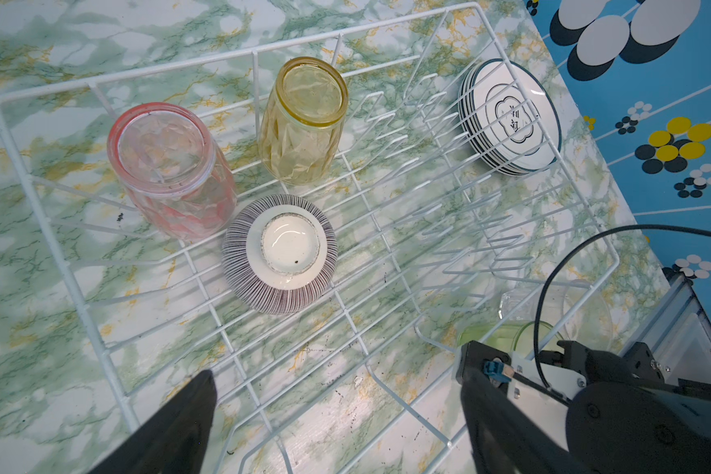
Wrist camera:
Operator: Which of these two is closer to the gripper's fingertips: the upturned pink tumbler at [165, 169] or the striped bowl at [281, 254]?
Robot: The striped bowl
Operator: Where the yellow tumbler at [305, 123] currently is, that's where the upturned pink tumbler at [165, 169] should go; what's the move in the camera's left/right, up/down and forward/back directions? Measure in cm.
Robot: Right by 8.7 cm, then up by 4.2 cm, then forward by 3.9 cm
